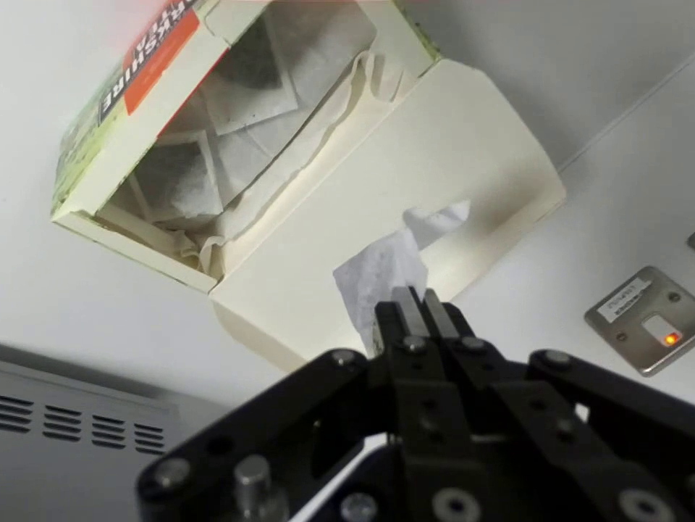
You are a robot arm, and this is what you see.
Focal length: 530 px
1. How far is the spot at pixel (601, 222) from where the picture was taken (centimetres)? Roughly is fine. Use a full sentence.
Along the camera's viewing axis, the spot at pixel (601, 222) is 69 cm out.
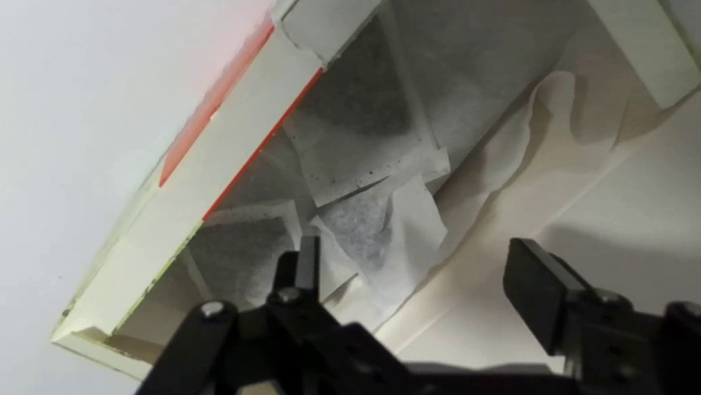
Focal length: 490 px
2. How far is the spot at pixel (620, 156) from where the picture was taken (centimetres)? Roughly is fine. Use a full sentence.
Along the camera's viewing axis, the spot at pixel (620, 156) is 20 cm out.
